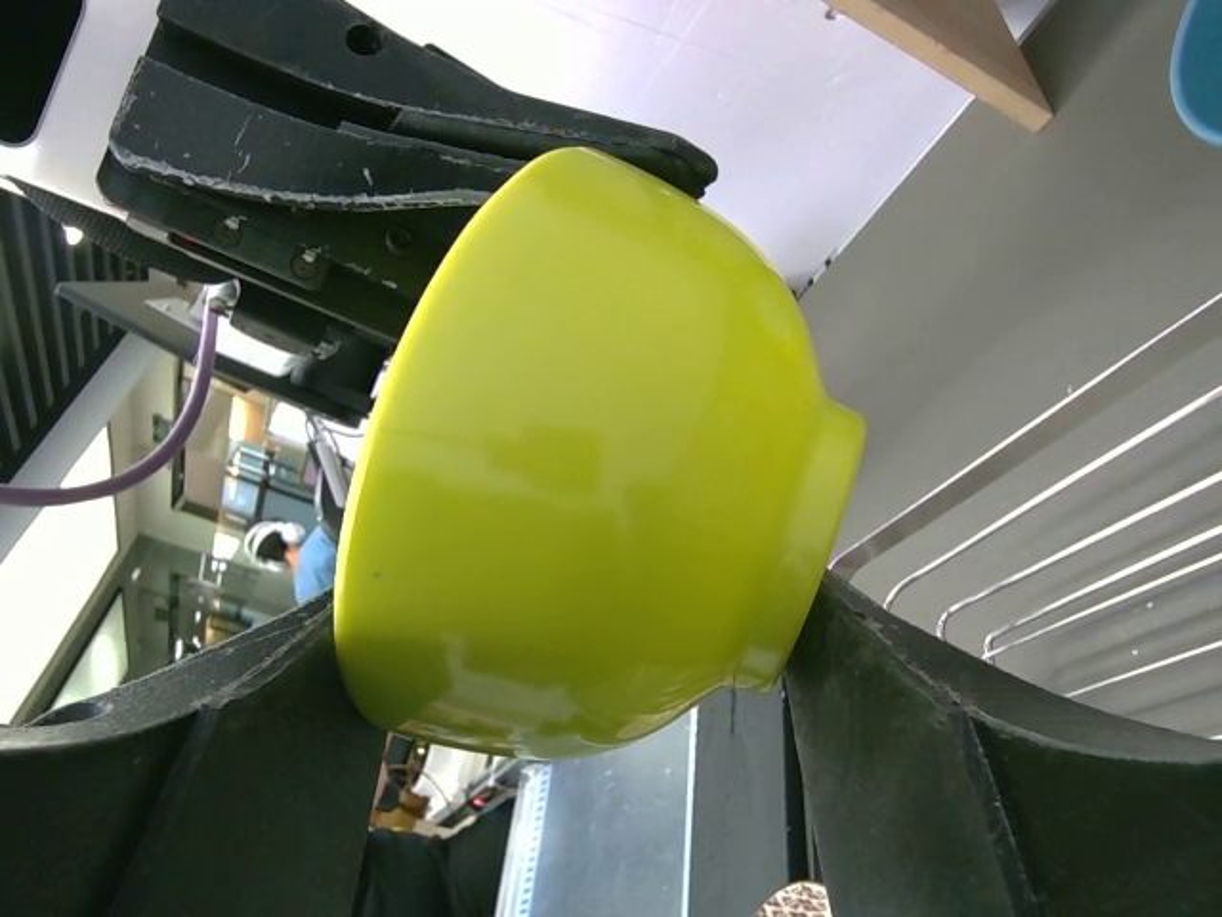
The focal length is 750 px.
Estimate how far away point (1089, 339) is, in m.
0.398
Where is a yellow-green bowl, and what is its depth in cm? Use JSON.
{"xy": [608, 463], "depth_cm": 9.2}
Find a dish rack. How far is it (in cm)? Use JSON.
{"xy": [1083, 581], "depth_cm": 35.1}
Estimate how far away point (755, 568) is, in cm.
10.3
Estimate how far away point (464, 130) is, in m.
0.147
